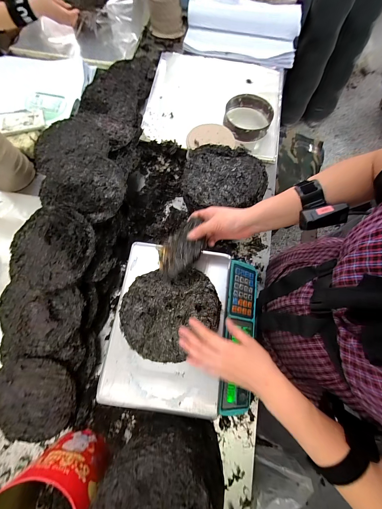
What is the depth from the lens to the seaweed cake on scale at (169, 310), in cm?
44.7
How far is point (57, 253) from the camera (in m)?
0.493
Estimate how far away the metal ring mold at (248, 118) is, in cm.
81.6
